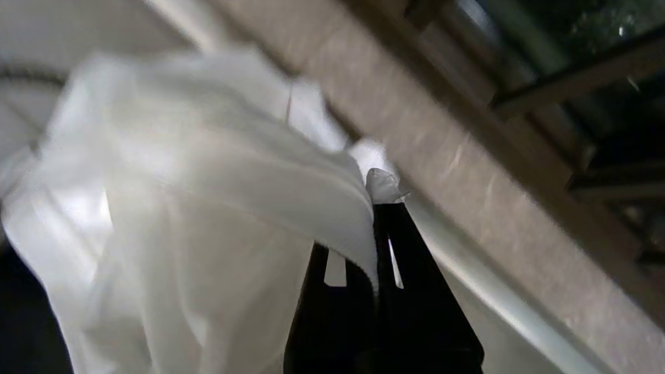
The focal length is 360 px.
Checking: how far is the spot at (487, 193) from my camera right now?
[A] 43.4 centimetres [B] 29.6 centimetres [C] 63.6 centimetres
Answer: [A] 43.4 centimetres
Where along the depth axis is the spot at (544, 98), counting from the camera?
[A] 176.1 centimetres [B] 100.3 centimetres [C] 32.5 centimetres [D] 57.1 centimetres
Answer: [C] 32.5 centimetres
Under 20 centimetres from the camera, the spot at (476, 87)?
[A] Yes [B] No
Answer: [B] No
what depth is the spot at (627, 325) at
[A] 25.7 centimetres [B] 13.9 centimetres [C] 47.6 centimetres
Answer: [C] 47.6 centimetres
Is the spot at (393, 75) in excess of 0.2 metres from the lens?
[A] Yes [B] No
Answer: [A] Yes
